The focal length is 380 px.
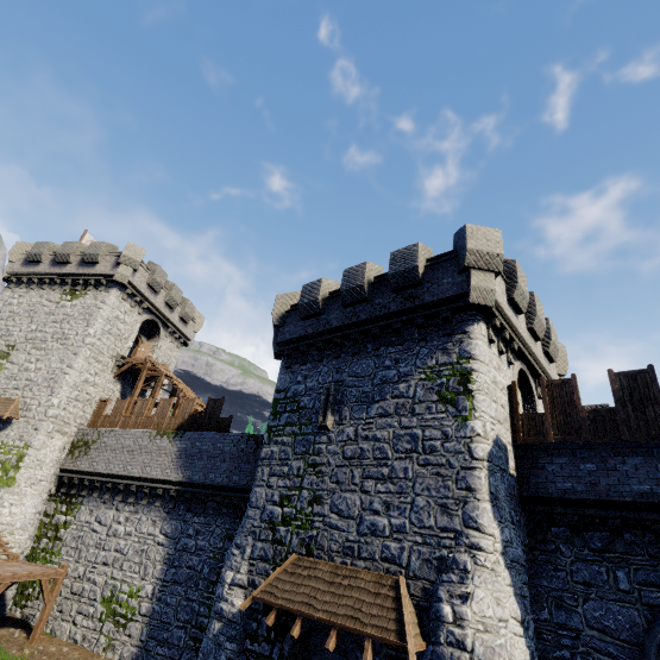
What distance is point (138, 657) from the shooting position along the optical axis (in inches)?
676

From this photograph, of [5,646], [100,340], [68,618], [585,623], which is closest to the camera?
[585,623]

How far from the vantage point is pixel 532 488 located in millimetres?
12024

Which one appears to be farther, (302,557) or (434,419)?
(302,557)

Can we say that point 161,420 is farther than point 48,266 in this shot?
No

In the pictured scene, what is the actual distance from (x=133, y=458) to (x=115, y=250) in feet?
54.7

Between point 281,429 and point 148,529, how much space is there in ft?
33.0

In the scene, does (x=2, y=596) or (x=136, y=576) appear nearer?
(x=136, y=576)

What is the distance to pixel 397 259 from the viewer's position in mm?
15170

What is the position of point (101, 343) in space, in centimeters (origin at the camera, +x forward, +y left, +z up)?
(2715, 1589, -90)

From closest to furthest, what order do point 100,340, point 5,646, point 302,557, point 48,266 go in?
point 302,557
point 5,646
point 100,340
point 48,266

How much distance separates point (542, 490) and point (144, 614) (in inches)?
715

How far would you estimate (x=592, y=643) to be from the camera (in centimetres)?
1004

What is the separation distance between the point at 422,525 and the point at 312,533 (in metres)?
4.22

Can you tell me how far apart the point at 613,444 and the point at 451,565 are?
238 inches

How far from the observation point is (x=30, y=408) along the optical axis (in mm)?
24256

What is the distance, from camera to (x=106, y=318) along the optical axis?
2741cm

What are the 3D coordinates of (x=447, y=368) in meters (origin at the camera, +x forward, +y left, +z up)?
(12.69, -3.98, -1.28)

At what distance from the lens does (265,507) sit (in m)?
15.2

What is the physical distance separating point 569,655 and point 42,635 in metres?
22.5

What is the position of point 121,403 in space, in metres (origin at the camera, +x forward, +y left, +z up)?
(26.07, 13.86, -4.92)

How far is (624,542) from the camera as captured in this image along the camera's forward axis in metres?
10.4

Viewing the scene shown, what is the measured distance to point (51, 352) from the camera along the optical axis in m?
26.2
